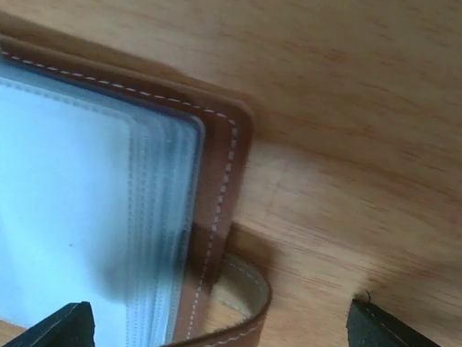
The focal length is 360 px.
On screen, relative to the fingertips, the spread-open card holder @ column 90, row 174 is higher.
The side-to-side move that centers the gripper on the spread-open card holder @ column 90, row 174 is 2.9 centimeters to the left.
